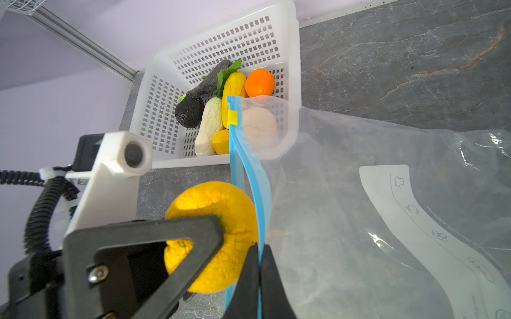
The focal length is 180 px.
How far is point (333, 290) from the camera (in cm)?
25.4
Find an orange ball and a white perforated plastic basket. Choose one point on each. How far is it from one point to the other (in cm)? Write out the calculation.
Orange ball: at (259, 84), depth ≈ 34.0 cm
White perforated plastic basket: at (259, 38), depth ≈ 33.7 cm
Offset in the image plane ≈ 8.1 cm
Depth offset = 34.0 - 33.7 = 0.3 cm
Distance = √(offset in the image plane² + depth offset²) = √(8.1² + 0.3²) = 8.1 cm
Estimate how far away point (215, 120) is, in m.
0.372
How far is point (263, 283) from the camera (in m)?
0.068
